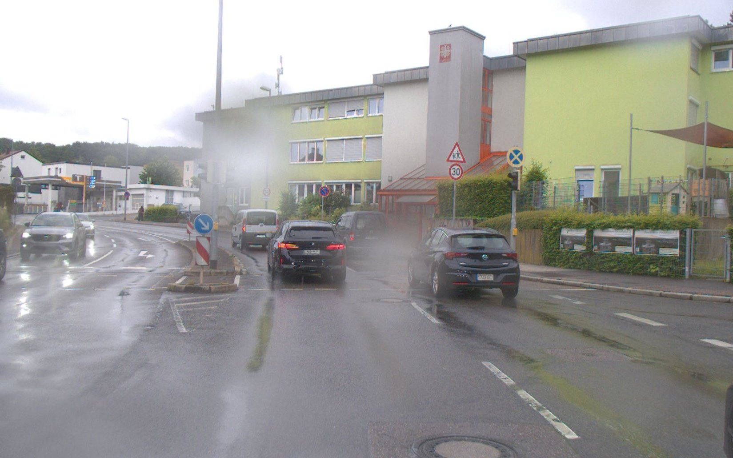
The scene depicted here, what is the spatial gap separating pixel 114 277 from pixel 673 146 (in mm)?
28357

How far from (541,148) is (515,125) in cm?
440

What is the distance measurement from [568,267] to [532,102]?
1904cm

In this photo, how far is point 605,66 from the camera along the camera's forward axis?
125 feet

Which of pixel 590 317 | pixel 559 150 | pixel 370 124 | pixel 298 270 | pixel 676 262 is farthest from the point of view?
pixel 370 124

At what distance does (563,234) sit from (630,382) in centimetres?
1711

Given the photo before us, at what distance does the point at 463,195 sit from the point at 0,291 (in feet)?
72.2

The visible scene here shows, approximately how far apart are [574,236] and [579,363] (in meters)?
15.6

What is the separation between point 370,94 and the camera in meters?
54.4

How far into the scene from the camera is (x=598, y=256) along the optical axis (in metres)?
22.2

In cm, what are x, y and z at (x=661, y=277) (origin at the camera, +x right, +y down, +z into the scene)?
(787, 124, 1919)

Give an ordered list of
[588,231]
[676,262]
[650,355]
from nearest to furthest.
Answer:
[650,355]
[676,262]
[588,231]

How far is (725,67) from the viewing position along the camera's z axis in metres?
40.2

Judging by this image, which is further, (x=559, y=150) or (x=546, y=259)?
(x=559, y=150)

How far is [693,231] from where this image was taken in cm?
1978

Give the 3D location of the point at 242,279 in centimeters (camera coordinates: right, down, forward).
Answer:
(-309, 121, 1782)

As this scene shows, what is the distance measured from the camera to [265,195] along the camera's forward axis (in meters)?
52.8

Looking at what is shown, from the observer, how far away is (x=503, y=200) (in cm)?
2993

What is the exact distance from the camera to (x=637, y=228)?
829 inches

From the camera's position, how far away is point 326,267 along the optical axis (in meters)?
17.3

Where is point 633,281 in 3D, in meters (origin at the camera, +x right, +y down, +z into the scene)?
(6.64, 1.24, 17.88)

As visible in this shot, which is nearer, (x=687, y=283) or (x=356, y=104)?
(x=687, y=283)

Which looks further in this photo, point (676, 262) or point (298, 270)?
point (676, 262)
